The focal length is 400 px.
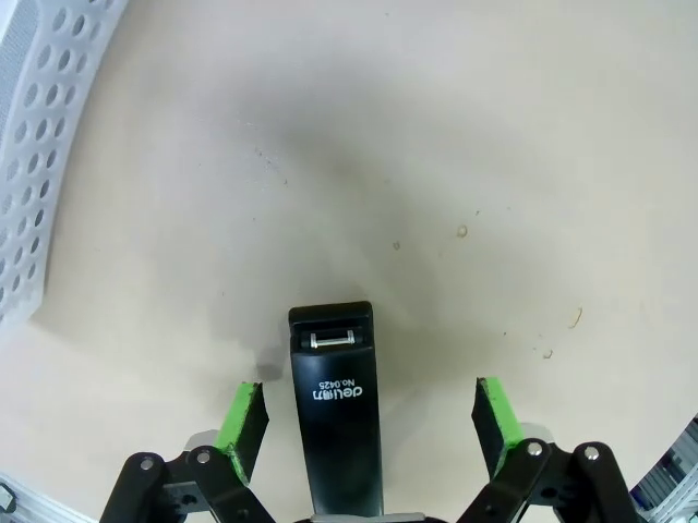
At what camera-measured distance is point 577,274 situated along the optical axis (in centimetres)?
13.2

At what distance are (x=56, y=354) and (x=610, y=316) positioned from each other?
251mm

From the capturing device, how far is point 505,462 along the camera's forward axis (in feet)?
0.333

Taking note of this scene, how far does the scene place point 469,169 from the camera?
12.1 centimetres

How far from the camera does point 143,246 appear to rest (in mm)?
134

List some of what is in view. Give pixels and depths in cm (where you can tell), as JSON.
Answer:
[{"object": "stapler", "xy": [335, 414], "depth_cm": 11.6}, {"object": "basket wall", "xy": [39, 165]}]

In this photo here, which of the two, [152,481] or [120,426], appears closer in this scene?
[152,481]

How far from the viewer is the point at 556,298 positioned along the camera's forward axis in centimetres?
13.6

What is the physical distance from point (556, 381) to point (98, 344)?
0.657 ft

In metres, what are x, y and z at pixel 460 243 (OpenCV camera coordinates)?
(0.040, -0.010, 0.130)

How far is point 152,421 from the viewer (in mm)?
166

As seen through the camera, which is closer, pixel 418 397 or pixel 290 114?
pixel 290 114

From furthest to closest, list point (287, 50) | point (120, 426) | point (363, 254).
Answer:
point (120, 426), point (363, 254), point (287, 50)

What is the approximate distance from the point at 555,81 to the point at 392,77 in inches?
2.19

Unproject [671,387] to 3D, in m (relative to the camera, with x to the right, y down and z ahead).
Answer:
(0.173, 0.060, 0.152)

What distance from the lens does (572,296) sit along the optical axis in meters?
0.135

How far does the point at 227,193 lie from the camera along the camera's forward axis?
4.98 inches

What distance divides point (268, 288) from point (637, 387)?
178 mm
